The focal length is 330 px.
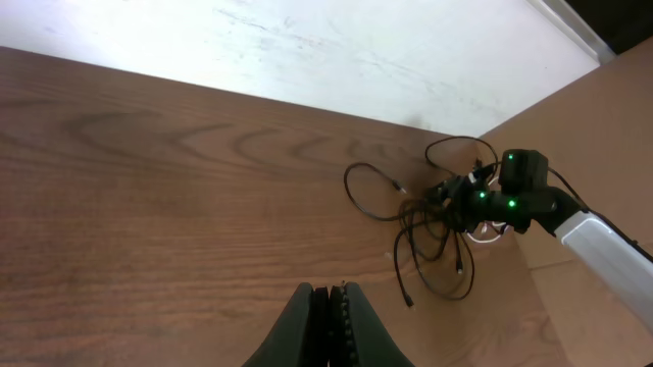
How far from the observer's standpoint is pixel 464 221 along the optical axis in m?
0.63

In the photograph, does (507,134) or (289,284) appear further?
(507,134)

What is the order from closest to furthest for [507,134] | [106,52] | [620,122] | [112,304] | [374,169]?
1. [112,304]
2. [106,52]
3. [374,169]
4. [620,122]
5. [507,134]

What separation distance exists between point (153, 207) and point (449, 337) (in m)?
0.55

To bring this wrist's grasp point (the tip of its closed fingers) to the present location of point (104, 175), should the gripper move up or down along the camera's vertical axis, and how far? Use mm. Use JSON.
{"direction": "up", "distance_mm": 43}

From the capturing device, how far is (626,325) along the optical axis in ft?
2.47

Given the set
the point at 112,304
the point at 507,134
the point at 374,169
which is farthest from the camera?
the point at 507,134

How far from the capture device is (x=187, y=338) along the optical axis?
37.1 centimetres

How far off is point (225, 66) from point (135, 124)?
0.16 m

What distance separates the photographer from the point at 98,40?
0.41 m

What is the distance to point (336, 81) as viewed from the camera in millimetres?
602

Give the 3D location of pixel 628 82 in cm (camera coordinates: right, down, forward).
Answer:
(69.5, -23.7, 76.3)

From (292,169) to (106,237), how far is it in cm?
28.4

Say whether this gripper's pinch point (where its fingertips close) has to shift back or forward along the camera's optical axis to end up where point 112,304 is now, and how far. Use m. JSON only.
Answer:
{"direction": "forward", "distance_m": 0.249}

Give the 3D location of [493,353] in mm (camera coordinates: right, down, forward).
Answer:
(338, 348, 675)

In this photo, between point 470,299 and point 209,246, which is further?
point 470,299

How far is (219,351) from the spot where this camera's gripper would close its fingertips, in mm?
355

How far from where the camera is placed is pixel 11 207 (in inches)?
12.96

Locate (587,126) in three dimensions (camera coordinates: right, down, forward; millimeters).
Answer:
(646, -143, 820)

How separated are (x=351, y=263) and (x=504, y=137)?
27.37 inches

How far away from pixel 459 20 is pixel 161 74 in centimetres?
47.4

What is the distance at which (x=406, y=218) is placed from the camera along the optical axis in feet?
2.25

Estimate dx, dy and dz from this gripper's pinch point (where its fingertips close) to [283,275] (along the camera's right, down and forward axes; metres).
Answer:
(-0.064, 0.097, 0.377)

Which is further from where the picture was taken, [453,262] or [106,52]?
[453,262]

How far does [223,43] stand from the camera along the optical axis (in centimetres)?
46.1

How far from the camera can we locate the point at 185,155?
461mm

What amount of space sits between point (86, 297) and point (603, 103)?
3.515 ft
